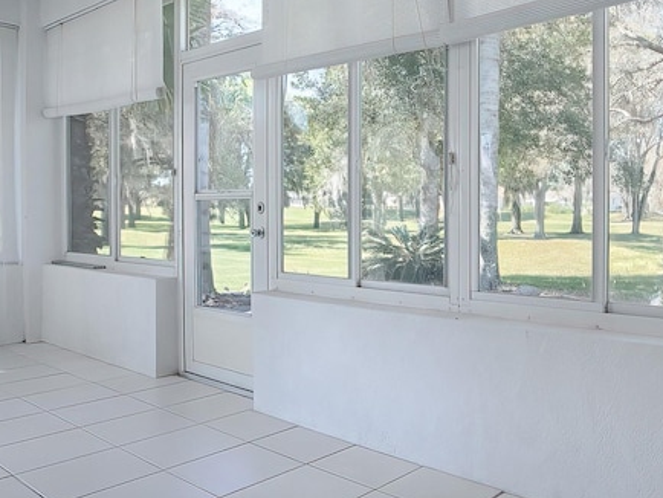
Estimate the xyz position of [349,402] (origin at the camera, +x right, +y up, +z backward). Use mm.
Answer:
(89, -755, -3189)

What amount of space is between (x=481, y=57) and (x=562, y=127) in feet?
1.64

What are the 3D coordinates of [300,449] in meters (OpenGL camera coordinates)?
(-0.15, -0.96, -3.12)

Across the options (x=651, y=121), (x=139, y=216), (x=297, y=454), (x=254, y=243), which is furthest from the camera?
(x=139, y=216)

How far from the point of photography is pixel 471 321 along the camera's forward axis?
2.70 m

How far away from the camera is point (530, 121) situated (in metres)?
2.64

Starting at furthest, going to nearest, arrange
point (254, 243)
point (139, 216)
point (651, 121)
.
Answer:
point (139, 216)
point (254, 243)
point (651, 121)

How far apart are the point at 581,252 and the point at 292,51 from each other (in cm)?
184

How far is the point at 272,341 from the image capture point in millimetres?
3593

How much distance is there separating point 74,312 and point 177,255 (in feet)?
4.42

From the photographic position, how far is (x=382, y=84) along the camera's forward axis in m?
3.20

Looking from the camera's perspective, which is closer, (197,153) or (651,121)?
(651,121)

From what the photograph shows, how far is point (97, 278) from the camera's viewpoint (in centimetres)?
505

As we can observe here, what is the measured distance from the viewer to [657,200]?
2.31 meters

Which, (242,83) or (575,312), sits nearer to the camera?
(575,312)

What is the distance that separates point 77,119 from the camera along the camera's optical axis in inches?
221

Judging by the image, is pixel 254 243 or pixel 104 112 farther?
pixel 104 112

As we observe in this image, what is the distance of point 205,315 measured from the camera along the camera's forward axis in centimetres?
441

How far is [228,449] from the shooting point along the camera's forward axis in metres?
3.14

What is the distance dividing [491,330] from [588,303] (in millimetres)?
398

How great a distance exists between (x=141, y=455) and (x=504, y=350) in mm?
1760

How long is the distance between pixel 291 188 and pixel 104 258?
2358 mm

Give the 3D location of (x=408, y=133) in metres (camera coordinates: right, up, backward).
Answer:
(0.38, 0.56, -3.09)
